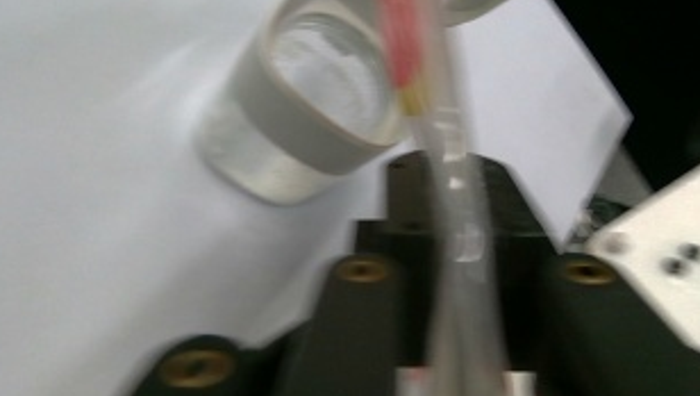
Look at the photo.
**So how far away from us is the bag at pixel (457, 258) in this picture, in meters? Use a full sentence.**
The distance from the camera to the bag at pixel (457, 258) is 0.084 meters.

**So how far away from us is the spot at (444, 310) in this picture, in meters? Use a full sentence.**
The distance from the camera to the spot at (444, 310) is 0.085 meters.

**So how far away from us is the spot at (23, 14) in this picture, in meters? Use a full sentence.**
The distance from the camera to the spot at (23, 14) is 0.245 meters.

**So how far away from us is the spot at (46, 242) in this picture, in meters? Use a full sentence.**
The distance from the camera to the spot at (46, 242) is 0.227 meters.

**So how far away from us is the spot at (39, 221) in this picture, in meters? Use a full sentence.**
The distance from the camera to the spot at (39, 221) is 0.228 meters.

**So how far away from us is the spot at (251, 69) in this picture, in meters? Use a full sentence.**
The distance from the camera to the spot at (251, 69) is 0.193 meters.

